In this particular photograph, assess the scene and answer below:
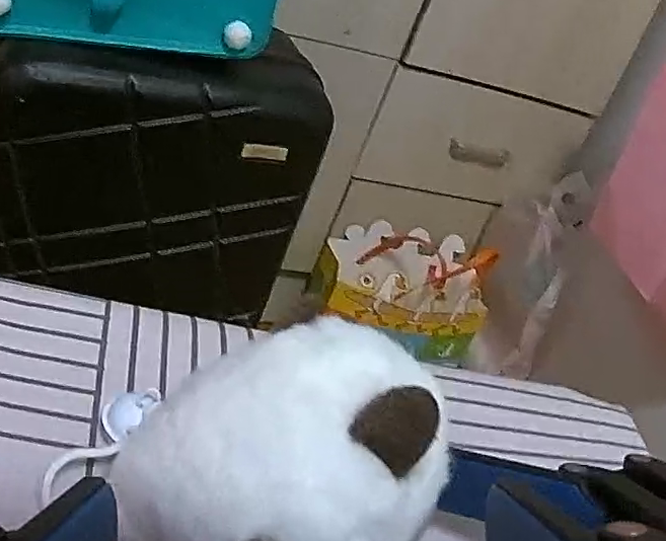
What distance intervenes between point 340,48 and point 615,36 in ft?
1.360

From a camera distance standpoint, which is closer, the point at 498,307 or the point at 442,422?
the point at 442,422

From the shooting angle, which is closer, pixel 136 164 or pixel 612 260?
pixel 136 164

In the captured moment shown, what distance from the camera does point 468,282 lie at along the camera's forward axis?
110.9cm

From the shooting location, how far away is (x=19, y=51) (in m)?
0.645

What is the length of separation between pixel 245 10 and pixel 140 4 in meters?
0.099

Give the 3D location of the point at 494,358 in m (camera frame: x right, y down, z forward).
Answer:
(0.256, 0.136, 1.174)

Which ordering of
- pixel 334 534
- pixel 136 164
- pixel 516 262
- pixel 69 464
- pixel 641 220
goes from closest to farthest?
pixel 334 534, pixel 69 464, pixel 136 164, pixel 641 220, pixel 516 262

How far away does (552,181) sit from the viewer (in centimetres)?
117.6

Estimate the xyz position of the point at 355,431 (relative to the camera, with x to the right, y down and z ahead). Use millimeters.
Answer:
(5, 32, 151)

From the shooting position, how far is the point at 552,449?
275 millimetres

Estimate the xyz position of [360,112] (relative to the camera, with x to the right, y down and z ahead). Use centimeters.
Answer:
(3.8, -21.5, 101.7)

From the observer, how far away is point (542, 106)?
1.077 m

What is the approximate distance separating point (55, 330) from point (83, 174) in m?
0.508

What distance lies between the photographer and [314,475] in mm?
148

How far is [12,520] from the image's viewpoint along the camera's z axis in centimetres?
17.7

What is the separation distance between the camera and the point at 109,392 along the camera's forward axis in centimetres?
22.3

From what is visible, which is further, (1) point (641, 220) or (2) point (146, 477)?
(1) point (641, 220)

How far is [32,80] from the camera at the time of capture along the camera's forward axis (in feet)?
2.097

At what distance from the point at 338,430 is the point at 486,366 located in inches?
42.17

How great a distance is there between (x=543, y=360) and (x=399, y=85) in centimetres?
48.2

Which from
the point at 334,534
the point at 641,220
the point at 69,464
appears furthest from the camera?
the point at 641,220

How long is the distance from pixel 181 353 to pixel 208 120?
1.637ft
